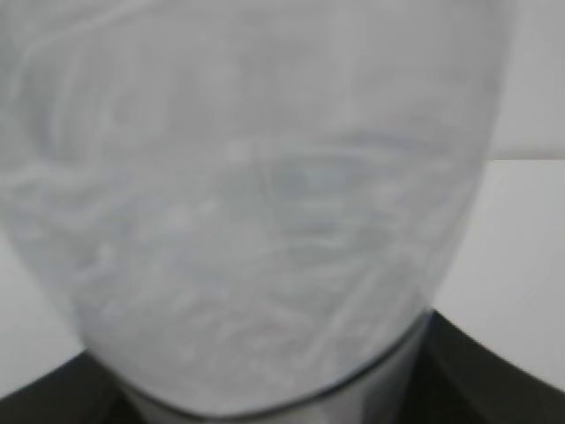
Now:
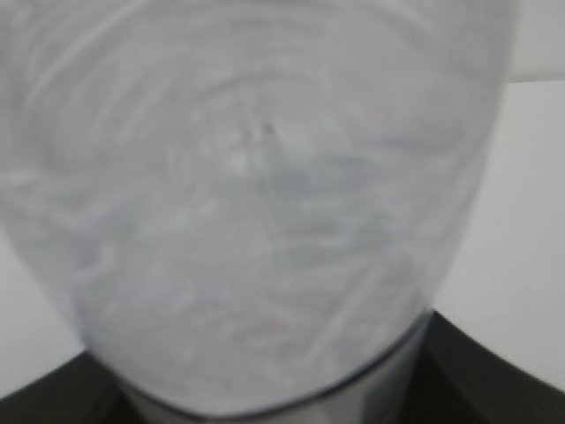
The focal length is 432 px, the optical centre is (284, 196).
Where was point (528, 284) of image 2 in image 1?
out of view
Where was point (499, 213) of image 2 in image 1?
[527, 346]
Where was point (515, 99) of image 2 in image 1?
[539, 179]
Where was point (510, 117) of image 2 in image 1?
[535, 204]
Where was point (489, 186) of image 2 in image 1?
[514, 305]
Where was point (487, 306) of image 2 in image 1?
out of view
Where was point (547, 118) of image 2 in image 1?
out of view
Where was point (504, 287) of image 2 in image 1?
out of view
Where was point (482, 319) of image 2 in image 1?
out of view
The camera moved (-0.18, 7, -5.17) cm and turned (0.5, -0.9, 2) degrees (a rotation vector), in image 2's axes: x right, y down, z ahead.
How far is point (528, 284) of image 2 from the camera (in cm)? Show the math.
In image 1: out of view, so can't triangulate
Depth by eye ≈ 25.0 cm
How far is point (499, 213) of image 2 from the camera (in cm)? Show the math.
In image 1: (527, 346)
Lens distortion: small
With the camera's turn undone = (527, 346) rotated by (-0.5, 0.9, -2) degrees = (542, 343)
Shift in y = 343 - 213 = 130 px
Pixels from centre = 343 - 196 = 147 px
Depth = (focal length · move down - pixels from centre · move ahead) / shift = (432 · 7 - 147 · (-5.17)) / 130 = (3024 - (-759.99)) / 130 = 3783.99 / 130 = 29.1 cm
